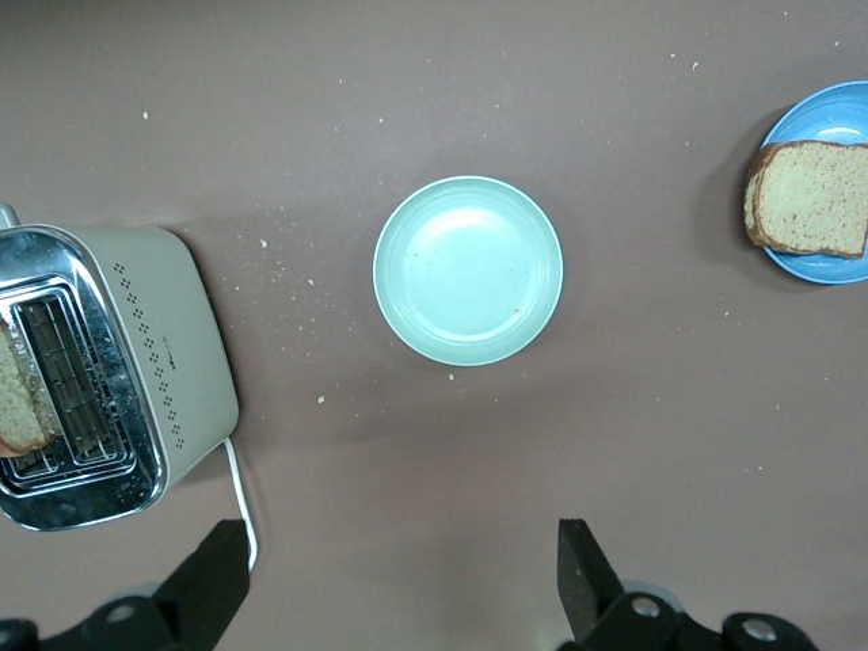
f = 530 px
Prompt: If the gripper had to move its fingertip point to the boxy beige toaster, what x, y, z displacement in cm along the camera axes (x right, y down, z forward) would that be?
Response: (-24.4, -5.7, 24.4)

